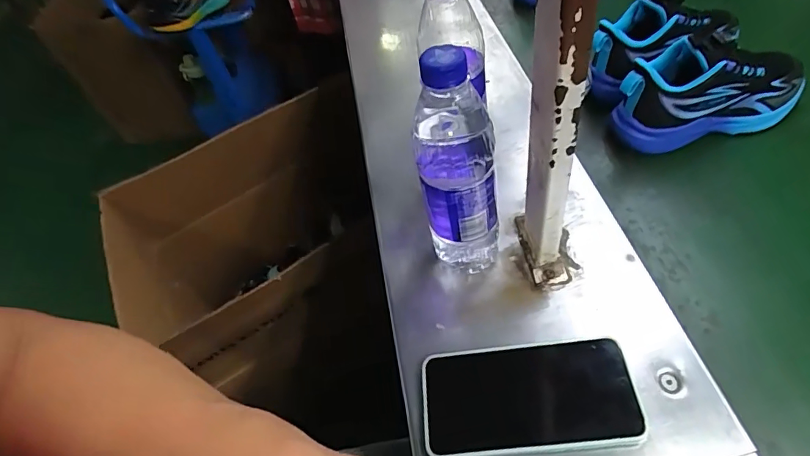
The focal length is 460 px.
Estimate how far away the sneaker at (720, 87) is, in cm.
51.8
